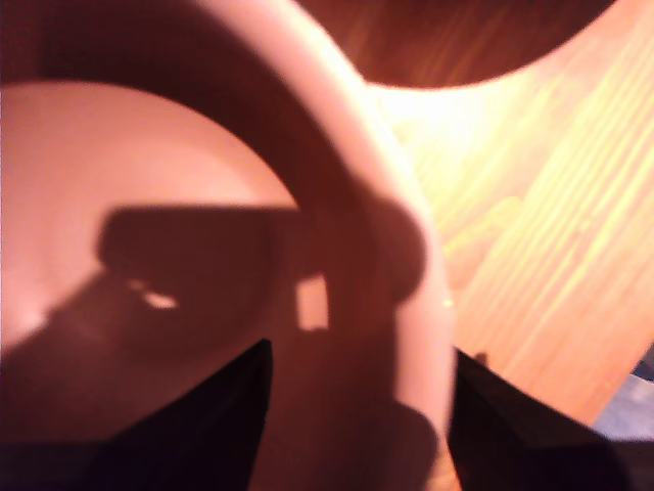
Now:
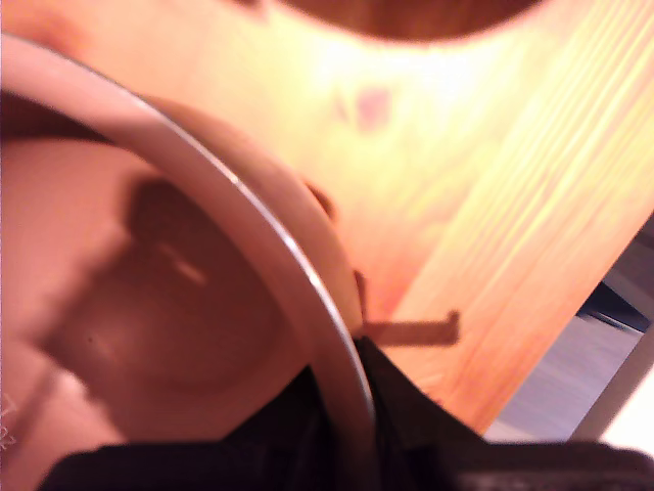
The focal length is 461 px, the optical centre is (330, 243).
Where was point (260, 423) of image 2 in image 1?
on the gripper
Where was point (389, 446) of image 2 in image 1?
on the gripper
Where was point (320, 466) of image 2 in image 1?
on the gripper
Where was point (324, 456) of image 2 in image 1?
on the gripper
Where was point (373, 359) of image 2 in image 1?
on the gripper
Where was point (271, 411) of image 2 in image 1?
on the gripper
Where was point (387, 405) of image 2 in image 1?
on the gripper
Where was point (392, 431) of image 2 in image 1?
on the gripper
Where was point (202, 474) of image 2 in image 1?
on the gripper
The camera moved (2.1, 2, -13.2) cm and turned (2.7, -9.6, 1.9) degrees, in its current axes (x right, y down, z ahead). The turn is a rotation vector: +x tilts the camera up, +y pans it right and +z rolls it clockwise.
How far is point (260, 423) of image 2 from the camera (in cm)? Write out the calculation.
Match in image 1: it moves with the camera, so can't triangulate
Depth ≈ 8.5 cm
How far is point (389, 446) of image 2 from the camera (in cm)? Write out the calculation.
Match in image 1: it moves with the camera, so can't triangulate
Depth ≈ 8.3 cm
